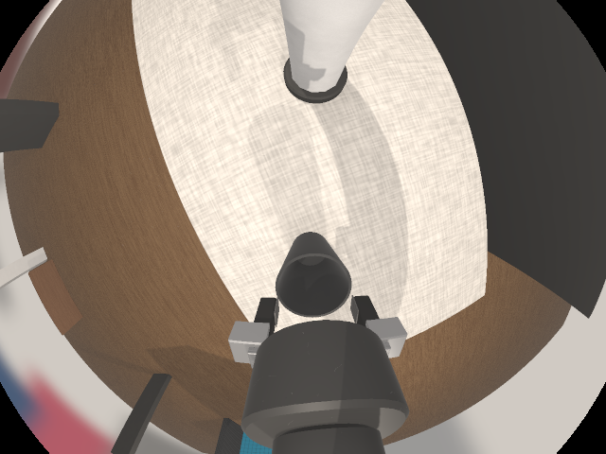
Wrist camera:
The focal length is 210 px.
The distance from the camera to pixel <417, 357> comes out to 51.7 inches.
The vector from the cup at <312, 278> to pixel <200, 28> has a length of 18.4 inches.
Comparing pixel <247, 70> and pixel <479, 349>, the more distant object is pixel <479, 349>.
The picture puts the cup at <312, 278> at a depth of 11.7 inches.
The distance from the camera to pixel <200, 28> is 8.6 inches.
